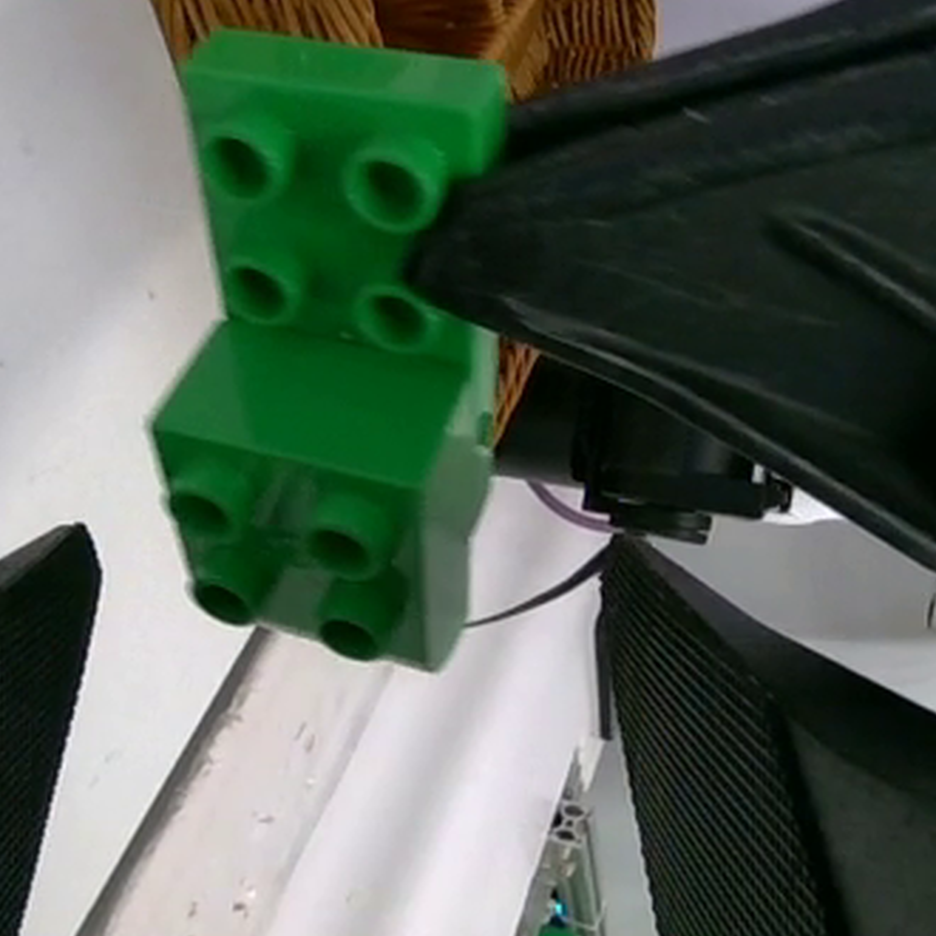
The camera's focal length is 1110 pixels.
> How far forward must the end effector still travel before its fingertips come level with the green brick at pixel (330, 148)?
0.006 metres
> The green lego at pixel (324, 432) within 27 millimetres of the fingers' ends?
No
